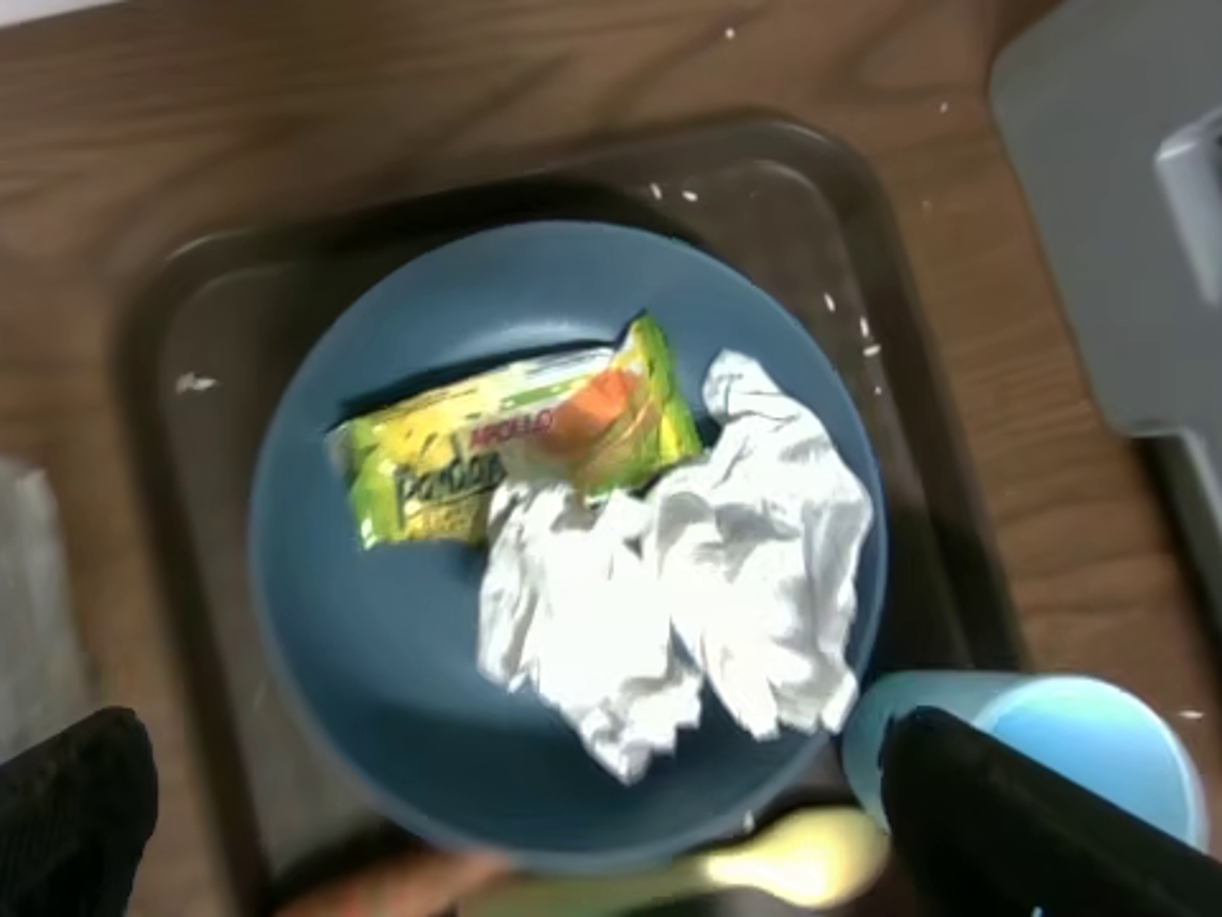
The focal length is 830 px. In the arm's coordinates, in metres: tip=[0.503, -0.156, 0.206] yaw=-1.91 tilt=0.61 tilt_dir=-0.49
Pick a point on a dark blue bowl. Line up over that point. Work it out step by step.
Dark blue bowl: at (385, 640)
Going straight down, the gripper lands at: (450, 634)
Gap right in the image: about -0.023 m
Gap up in the image: about -0.002 m
Image right, in the arm's axes = (cos(yaw), sin(yaw)) = (cos(-1.91), sin(-1.91)) = (-0.333, -0.943)
Image up, in the arm's axes = (-sin(yaw), cos(yaw)) = (0.943, -0.333)
Move = gap right * image right + gap up * image up = -0.023 * (-0.333, -0.943) + (-0.002) * (0.943, -0.333) = (0.006, 0.022) m
Goal = tip + move = (0.503, -0.156) + (0.006, 0.022) = (0.509, -0.134) m
Length of the move = sqrt(0.006^2 + 0.022^2) = 0.023 m
Lined up before the move (within 0.02 m)? 0.023 >= 0.02, so no
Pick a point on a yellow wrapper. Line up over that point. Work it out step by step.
Yellow wrapper: at (510, 441)
Going straight down, the gripper lands at: (450, 634)
Gap right in the image: about 0.018 m
Gap up in the image: about 0.068 m
Image right, in the arm's axes = (cos(yaw), sin(yaw)) = (cos(-1.91), sin(-1.91)) = (-0.333, -0.943)
Image up, in the arm's axes = (-sin(yaw), cos(yaw)) = (0.943, -0.333)
Move = gap right * image right + gap up * image up = 0.018 * (-0.333, -0.943) + 0.068 * (0.943, -0.333) = (0.058, -0.040) m
Goal = tip + move = (0.503, -0.156) + (0.058, -0.040) = (0.561, -0.196) m
Length of the move = sqrt(0.058^2 + (-0.040)^2) = 0.070 m
Lined up before the move (within 0.02 m)? 0.070 >= 0.02, so no
